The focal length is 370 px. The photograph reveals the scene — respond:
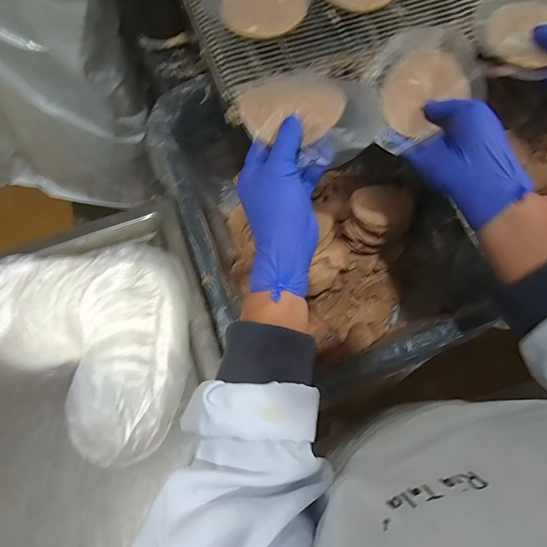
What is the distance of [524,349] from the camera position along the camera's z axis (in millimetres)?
314

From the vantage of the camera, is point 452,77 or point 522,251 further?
point 452,77

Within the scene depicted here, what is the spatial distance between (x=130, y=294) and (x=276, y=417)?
286mm

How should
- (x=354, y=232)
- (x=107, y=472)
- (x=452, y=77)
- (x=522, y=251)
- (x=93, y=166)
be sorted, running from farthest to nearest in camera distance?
(x=93, y=166)
(x=354, y=232)
(x=107, y=472)
(x=452, y=77)
(x=522, y=251)

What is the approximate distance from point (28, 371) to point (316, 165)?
0.420m

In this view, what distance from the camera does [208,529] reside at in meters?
0.209

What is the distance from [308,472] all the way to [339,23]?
0.427 metres

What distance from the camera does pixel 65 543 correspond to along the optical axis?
0.393 m

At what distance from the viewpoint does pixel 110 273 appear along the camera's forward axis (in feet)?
1.572

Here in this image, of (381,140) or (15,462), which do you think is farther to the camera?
(15,462)

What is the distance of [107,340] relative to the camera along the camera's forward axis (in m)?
0.456

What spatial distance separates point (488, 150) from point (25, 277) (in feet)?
1.761

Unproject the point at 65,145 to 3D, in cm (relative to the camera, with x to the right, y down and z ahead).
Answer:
(-44.1, -27.0, 78.5)

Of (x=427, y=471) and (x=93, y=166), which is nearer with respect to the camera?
(x=427, y=471)

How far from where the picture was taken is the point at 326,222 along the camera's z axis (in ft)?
1.794

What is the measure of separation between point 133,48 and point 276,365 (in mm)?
738

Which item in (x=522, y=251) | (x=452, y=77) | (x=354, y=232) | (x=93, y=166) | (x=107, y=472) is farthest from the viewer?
(x=93, y=166)

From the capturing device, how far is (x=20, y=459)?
426 millimetres

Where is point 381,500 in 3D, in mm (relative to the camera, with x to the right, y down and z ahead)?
(59, 124, 202)

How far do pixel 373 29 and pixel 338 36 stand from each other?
40 mm

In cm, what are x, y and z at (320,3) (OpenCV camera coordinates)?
(5.0, -28.7, 39.5)

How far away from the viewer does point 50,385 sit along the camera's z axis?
17.67 inches

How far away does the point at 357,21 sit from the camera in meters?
0.393
